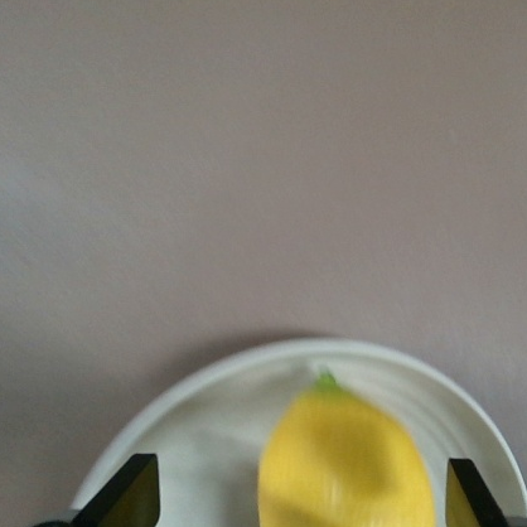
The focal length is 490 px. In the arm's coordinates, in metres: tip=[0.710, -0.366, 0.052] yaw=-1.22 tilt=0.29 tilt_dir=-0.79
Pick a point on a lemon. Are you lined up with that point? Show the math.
Lemon: at (346, 499)
Spot straight below the gripper: (303, 481)
Offset right in the picture ≈ 0.012 m
Offset up in the picture ≈ -0.004 m
Picture right, in the arm's axes = (cos(yaw), sin(yaw)) = (cos(-1.22), sin(-1.22)) = (0.344, -0.939)
Picture up, in the arm's axes = (-sin(yaw), cos(yaw)) = (0.939, 0.344)
Move = offset right × picture right + offset up × picture up = 0.012 × (0.344, -0.939) + (-0.004) × (0.939, 0.344) = (0.000, -0.013) m
New position = tip + move = (0.710, -0.366) + (0.000, -0.013) = (0.710, -0.379) m
Length of the move = √(0.000² + (-0.013)²) = 0.013 m
Lined up (within 0.02 m)? 0.013 < 0.02, so yes
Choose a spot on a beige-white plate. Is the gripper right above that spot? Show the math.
Beige-white plate: at (208, 426)
Spot straight below the gripper: (303, 481)
Offset right in the picture ≈ -0.030 m
Offset up in the picture ≈ 0.011 m
Picture right, in the arm's axes = (cos(yaw), sin(yaw)) = (cos(-1.22), sin(-1.22)) = (0.344, -0.939)
Picture up, in the arm's axes = (-sin(yaw), cos(yaw)) = (0.939, 0.344)
Move = offset right × picture right + offset up × picture up = -0.030 × (0.344, -0.939) + 0.011 × (0.939, 0.344) = (0.000, 0.032) m
New position = tip + move = (0.710, -0.366) + (0.000, 0.032) = (0.710, -0.334) m
Length of the move = √(0.000² + 0.032²) = 0.032 m
Lined up (within 0.02 m)? 0.032 ≥ 0.02, so no
